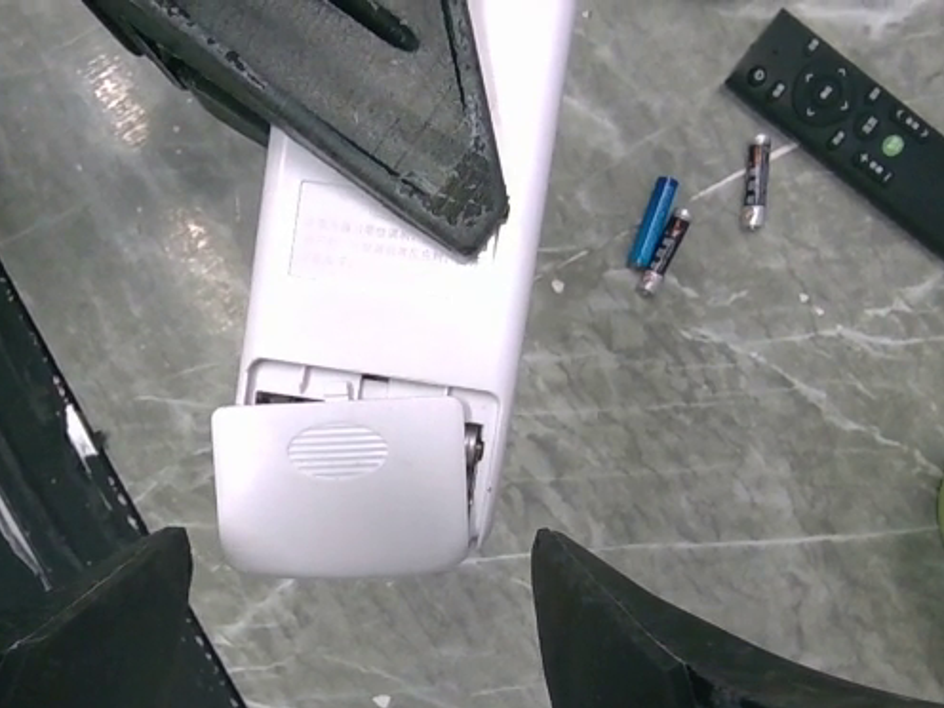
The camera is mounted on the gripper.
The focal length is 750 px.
Operator: Where should a robot be, left or right of the black remote, to push it away from the side edge of the picture it's nearest?
Robot: right
Operator: Measuring sideways from the black remote, which edge of the frame, left or right, could a ruler reach in the shortest distance?
Robot: right
Operator: If fog creeps into the image from the top edge, which of the blue battery @ <667, 189> or the black remote is swallowed first?
Robot: the black remote
Operator: If this image were projected onto a see-through screen, is the blue battery @ <667, 189> on the left or right for viewers behind the screen?
Robot: left
Operator: Going to the blue battery @ <667, 189> and then back again, does the gripper move rightward first, in the camera's view?
Robot: yes
